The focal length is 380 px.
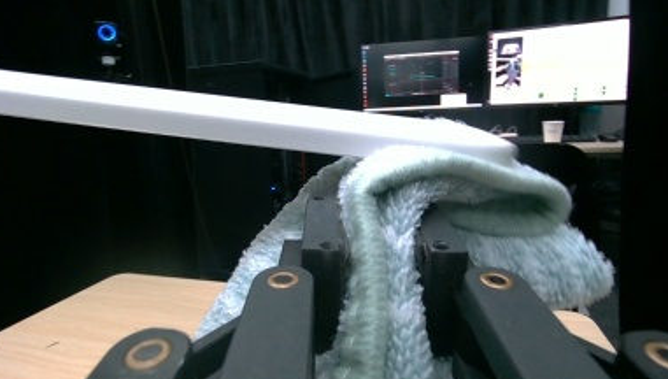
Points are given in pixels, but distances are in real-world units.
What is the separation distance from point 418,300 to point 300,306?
2.9cm

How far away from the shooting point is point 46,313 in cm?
58.1

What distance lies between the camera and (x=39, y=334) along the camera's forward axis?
52.1cm

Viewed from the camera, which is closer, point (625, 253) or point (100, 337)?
point (100, 337)

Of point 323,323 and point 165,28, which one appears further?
point 165,28

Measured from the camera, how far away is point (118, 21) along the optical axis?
145.0 cm

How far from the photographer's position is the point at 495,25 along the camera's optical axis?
6.326 ft

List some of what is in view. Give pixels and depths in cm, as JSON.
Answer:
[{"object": "cloth", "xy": [497, 202], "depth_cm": 11.0}]

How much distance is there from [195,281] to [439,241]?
667 millimetres

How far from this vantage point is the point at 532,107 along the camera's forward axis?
67.69 inches

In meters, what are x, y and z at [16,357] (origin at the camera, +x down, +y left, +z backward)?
(0.211, 0.399, -0.471)

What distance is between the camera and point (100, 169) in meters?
1.491

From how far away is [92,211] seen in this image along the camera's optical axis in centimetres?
146.3

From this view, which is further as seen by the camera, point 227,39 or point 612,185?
point 227,39

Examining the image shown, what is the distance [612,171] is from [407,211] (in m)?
1.991

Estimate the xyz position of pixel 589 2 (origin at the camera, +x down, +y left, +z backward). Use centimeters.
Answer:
(-88.2, -120.9, -180.1)

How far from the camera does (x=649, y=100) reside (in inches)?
40.44

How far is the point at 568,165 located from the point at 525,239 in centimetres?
159.1
